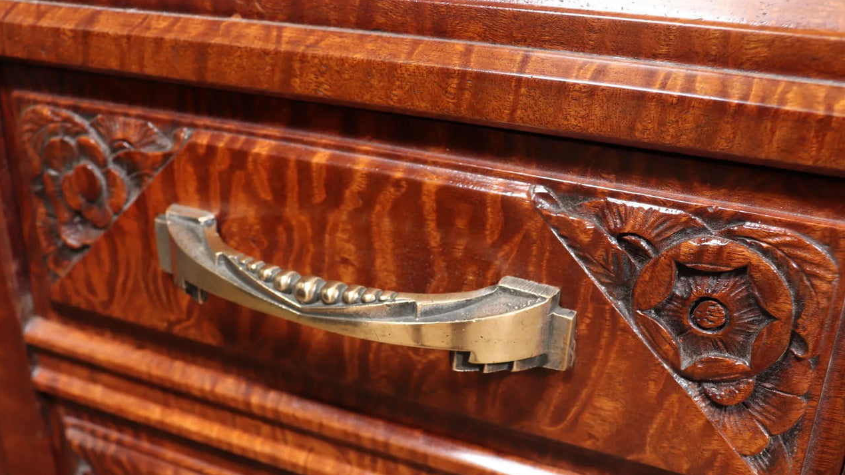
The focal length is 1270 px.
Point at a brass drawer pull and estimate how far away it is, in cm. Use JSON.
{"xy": [375, 314], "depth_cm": 42.1}
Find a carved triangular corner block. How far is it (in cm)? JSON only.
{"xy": [711, 309], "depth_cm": 40.3}
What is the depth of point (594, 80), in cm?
38.6
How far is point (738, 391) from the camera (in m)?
0.41
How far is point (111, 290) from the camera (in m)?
0.50
